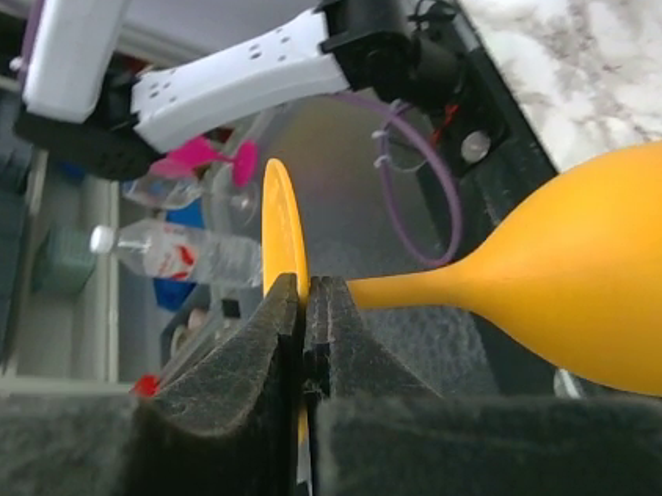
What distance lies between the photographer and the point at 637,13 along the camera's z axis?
0.44 meters

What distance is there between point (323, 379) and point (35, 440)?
5.6cm

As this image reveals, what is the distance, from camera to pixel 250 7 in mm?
803

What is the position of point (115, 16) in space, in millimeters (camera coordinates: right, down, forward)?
(-159, -170, 443)

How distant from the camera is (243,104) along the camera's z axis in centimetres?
54.9

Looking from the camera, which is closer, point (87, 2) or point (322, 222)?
point (87, 2)

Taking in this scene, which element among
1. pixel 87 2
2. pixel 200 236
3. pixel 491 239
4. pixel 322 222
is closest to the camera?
pixel 491 239

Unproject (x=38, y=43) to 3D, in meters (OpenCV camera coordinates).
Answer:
(-0.221, -0.155, 0.457)

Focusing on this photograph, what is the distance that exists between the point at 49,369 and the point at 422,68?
77.66 inches

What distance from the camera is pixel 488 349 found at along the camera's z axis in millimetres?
503

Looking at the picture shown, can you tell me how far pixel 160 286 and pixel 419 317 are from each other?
2.12m

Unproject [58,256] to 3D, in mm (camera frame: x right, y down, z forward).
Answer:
(-950, 28, 2167)

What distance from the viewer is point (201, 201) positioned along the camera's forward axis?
1.05 metres

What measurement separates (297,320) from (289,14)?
2.589 ft

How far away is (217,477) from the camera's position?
48 millimetres

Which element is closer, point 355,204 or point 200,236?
point 355,204

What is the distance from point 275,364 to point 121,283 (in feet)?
8.23

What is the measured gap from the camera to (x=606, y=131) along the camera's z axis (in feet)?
1.46

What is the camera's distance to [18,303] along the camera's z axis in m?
1.90

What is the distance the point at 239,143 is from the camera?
989 mm

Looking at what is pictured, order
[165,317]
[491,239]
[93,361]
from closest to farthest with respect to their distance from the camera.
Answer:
[491,239], [93,361], [165,317]

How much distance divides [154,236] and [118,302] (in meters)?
1.62
